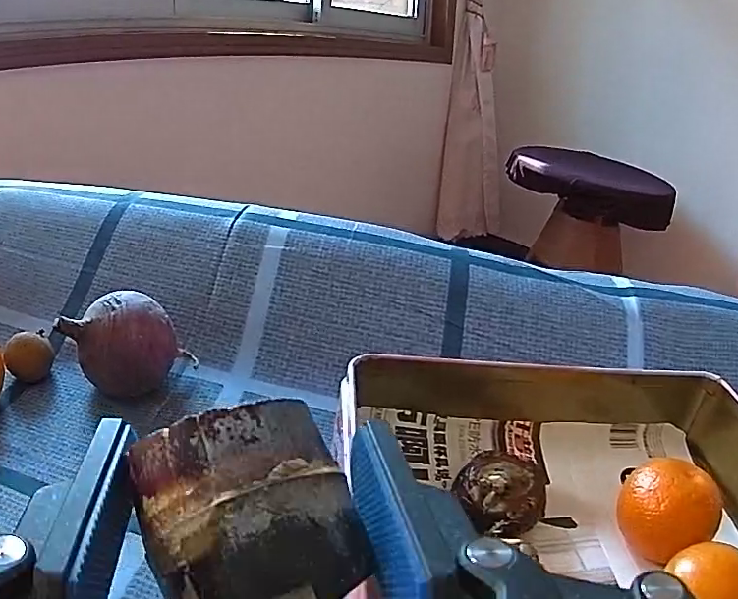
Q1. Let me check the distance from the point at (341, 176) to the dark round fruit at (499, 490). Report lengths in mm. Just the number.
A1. 1769

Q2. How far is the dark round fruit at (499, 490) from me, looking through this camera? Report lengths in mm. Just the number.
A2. 221

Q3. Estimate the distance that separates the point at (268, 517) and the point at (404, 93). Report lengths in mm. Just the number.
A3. 2113

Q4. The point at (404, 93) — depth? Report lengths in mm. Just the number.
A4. 2055

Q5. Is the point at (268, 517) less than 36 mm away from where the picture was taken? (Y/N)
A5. N

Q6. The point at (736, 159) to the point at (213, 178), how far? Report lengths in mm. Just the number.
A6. 1918

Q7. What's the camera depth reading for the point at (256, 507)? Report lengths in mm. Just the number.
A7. 87

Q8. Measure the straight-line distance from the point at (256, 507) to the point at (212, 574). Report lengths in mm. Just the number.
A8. 13

